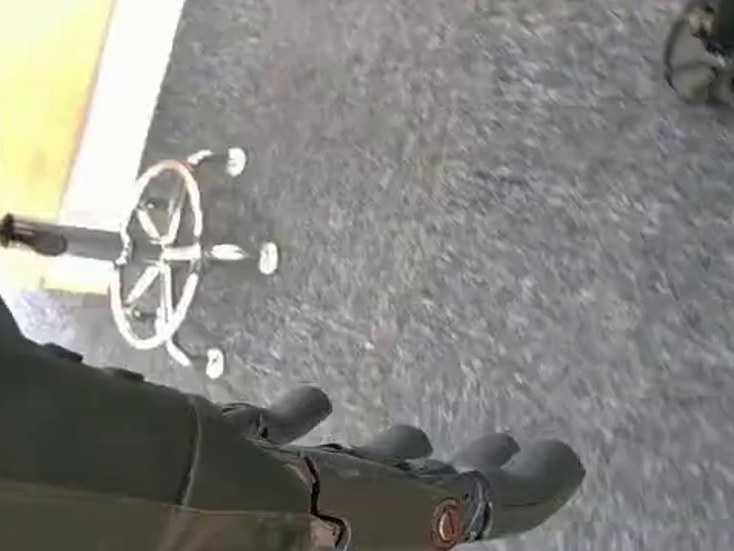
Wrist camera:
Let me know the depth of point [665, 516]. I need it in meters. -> Around 0.564 meters.
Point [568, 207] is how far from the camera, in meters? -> Looks like 0.675 meters.
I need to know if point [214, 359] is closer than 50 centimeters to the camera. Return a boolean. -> false
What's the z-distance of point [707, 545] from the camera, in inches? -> It's roughly 21.1 inches from the lens.
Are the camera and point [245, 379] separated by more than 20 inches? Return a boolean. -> true
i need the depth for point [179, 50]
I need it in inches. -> I'd estimate 53.4 inches.
